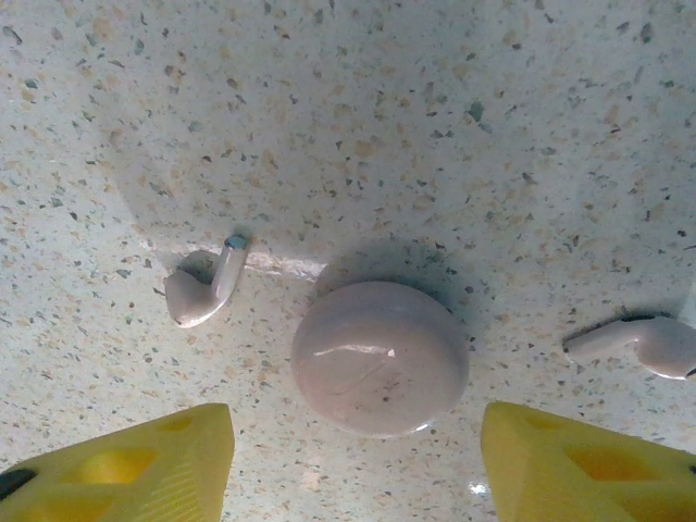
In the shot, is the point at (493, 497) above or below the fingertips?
Below.
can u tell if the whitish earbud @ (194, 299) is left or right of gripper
Left.
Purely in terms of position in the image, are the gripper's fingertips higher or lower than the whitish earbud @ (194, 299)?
Lower.
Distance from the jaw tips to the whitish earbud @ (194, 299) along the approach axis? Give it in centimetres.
3.4 centimeters.
